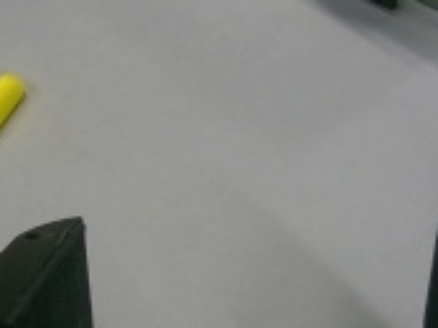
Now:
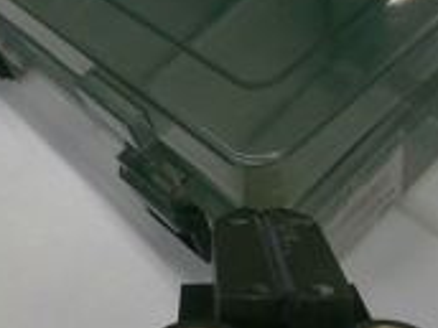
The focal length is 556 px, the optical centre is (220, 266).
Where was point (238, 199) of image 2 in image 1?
out of view
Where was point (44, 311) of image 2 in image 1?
[229, 62]
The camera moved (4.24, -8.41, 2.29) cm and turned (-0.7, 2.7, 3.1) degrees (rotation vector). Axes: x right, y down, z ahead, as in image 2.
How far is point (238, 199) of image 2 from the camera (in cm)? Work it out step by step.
Same point in image 1: out of view, so can't triangulate
Estimated depth ≈ 10.2 cm
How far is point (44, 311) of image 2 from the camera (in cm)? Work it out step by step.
Same point in image 1: (229, 62)
Lens distortion: small
Corrected for the turn = (229, 62) rotated by (0.7, -2.7, -3.1) degrees = (191, 55)
Disparity in y = 55 − 311 = -256 px
Pixels from centre = 55 − 266 = -211 px
Depth = (focal length × move down − pixels from centre × move ahead) / disparity = (556 × (-8.41) − (-211) × 2.29) / (-256) = (-4675.96 − (-483.19)) / (-256) = -4192.77 / (-256) = 16.4 cm
